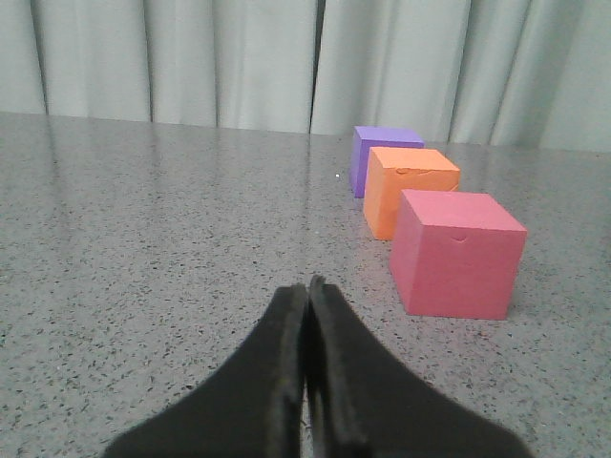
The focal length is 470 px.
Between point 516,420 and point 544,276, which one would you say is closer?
point 516,420

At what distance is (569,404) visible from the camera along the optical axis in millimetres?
227

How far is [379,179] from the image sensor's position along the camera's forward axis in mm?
377

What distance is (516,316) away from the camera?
11.58 inches

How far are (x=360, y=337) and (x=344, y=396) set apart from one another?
0.80 inches

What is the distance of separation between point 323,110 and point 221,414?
0.65 m

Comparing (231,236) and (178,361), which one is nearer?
(178,361)

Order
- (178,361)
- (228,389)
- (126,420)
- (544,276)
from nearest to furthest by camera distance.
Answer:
(228,389) → (126,420) → (178,361) → (544,276)

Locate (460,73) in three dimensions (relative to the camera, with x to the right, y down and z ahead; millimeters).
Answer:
(219, -193, 671)

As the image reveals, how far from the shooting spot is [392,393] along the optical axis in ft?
0.22

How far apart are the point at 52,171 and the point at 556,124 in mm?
669

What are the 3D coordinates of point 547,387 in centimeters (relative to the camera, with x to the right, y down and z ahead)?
(12.0, 8.9, 23.7)

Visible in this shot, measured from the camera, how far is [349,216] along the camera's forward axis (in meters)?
0.42

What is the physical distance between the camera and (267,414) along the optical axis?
0.06 m

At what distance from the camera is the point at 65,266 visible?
0.31 metres

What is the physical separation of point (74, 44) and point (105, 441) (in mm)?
618

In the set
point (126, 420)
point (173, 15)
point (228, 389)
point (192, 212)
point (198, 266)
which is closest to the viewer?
point (228, 389)

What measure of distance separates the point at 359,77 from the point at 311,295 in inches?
24.40

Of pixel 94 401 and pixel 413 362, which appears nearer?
pixel 94 401

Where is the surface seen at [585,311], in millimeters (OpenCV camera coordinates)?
(179, 65, 305)

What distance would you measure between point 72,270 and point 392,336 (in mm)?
207

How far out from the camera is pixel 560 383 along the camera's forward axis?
0.24 metres

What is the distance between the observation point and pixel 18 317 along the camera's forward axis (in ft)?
0.85
